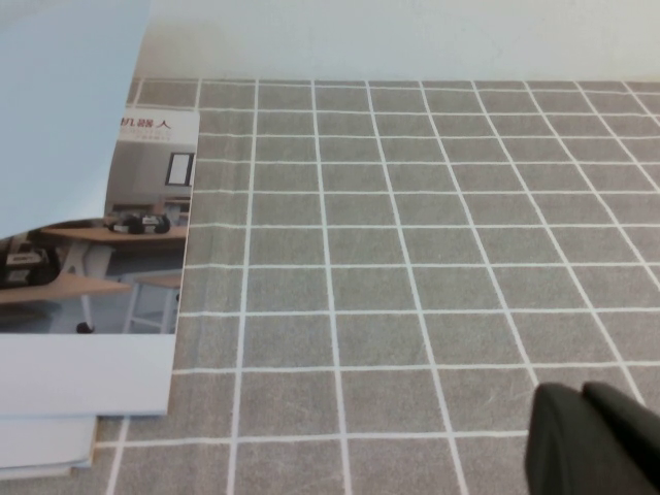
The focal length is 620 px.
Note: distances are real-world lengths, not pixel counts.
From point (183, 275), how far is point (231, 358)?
0.214ft

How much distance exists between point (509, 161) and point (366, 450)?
10.49 inches

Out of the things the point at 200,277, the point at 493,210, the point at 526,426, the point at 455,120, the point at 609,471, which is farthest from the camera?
the point at 455,120

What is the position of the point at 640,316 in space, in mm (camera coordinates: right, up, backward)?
(175, -33, -343)

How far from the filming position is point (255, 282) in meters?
0.343

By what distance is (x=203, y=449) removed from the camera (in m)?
0.264

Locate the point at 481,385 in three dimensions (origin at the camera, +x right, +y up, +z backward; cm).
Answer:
(7.6, -6.2, -29.9)

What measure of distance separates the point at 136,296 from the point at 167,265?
2.9 cm

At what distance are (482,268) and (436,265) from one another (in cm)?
2.6

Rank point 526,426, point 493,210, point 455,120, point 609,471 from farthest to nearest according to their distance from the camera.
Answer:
point 455,120 > point 493,210 > point 526,426 > point 609,471

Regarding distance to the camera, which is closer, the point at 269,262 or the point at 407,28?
the point at 269,262

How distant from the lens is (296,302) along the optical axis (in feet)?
1.092

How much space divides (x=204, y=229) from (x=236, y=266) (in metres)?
0.039

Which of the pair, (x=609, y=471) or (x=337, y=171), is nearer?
(x=609, y=471)

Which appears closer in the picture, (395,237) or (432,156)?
(395,237)

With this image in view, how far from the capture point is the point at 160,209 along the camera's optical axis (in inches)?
14.93

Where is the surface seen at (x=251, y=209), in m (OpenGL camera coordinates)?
(-0.045, 0.029, -0.392)

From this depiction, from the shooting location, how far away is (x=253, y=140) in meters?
0.455

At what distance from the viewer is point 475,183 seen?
1.412ft

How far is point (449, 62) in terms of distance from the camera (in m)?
0.530

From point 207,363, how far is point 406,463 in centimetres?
10.3

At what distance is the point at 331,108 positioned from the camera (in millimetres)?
497

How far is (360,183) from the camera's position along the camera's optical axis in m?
0.422
